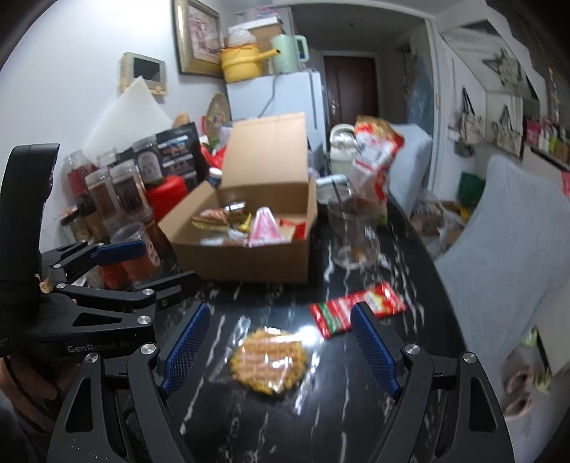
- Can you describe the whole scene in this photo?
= A black gripper with blue-lined fingers is held over a dark marbled table in a home, with a clear packet of golden, round snacks in front of it. Further back are a red and green packet, an open cardboard box of packaged items, a clear pitcher and several jars. Behind the table are a pale fridge with a yellow pot on top, a dark door and chairs with light covers.
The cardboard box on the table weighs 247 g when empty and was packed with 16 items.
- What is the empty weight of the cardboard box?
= The cardboard box weighs 247 g when empty.
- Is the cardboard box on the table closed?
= No, its flap is up and the packaged items inside can be seen.
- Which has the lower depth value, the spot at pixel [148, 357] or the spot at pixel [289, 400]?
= spot at pixel [148, 357]
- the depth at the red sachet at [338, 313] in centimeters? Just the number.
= 28.8
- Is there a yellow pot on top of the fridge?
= Yes, there is.
